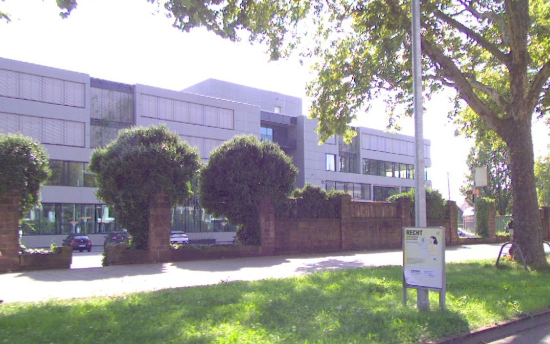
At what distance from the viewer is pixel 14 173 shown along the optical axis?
44.6 feet

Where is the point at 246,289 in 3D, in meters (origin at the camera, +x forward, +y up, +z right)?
(9.05, -2.04, -0.52)

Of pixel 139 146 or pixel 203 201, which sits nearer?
pixel 139 146

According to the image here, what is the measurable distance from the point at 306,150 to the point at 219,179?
5122 centimetres

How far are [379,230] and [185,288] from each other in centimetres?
1652

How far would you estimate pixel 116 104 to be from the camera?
52.8 metres

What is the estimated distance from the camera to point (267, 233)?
1961cm

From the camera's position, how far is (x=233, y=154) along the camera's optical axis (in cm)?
1884

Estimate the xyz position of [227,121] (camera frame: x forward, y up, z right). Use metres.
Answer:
(61.84, 5.81, -5.80)

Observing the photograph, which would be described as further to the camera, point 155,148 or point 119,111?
point 119,111

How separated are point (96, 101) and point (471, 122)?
37914 mm

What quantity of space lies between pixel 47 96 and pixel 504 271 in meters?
45.5

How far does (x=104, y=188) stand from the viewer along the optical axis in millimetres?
17046

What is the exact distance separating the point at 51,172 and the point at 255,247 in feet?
25.0

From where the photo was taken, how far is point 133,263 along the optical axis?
15449mm

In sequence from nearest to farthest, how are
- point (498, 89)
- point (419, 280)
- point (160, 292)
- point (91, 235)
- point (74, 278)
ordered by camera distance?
point (419, 280), point (160, 292), point (74, 278), point (498, 89), point (91, 235)

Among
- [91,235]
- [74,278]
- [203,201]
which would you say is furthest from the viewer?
[91,235]

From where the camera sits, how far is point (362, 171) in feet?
256

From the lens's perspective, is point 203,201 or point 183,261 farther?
point 203,201

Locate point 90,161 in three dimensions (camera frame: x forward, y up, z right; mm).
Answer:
(17107, 337, -6233)

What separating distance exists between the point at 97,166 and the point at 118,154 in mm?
1010

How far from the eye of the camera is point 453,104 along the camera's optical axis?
22.3 m

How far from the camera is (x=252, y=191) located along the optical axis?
19409 mm
